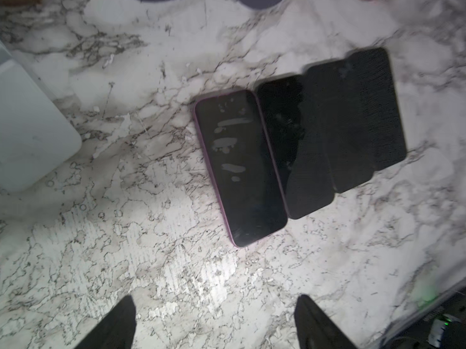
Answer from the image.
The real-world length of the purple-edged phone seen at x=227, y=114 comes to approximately 5.7 inches.
